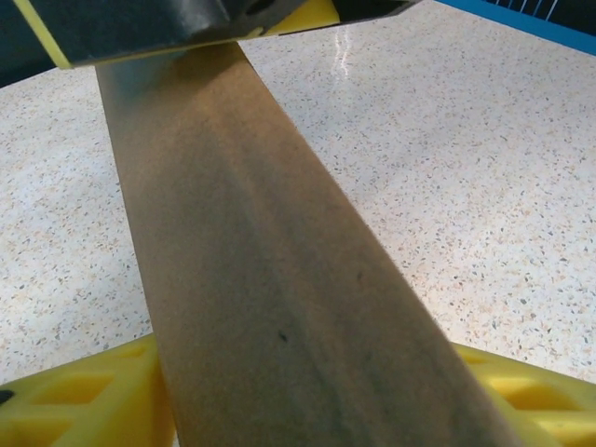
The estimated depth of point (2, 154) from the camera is 14 inches.
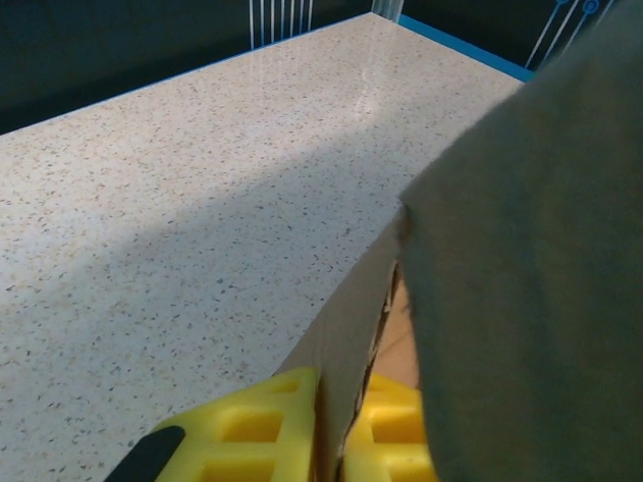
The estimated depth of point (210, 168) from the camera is 14 inches.
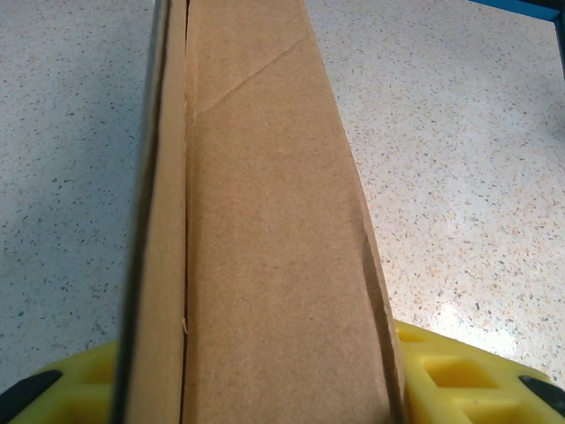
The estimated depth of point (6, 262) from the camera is 10 inches.
